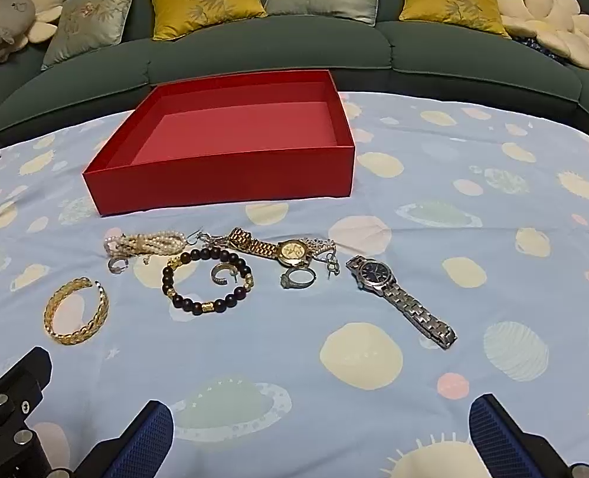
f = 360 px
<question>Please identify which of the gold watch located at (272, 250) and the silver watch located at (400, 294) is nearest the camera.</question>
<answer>silver watch</answer>
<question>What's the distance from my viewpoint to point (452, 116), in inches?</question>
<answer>18.0</answer>
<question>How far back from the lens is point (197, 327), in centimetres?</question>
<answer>21.9</answer>
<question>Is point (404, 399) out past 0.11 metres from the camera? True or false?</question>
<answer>true</answer>
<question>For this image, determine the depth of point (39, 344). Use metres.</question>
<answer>0.212</answer>
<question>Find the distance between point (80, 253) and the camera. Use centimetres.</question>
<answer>28.1</answer>
